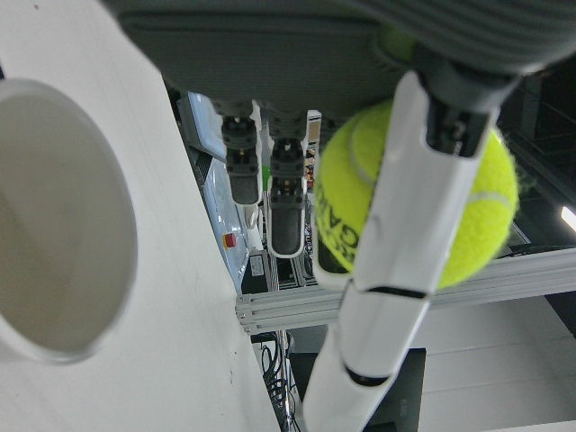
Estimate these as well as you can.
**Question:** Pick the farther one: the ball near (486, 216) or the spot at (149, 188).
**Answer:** spot at (149, 188)

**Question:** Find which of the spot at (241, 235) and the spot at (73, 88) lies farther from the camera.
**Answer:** spot at (241, 235)

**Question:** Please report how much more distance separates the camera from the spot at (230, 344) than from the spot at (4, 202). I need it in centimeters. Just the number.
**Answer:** 43.4

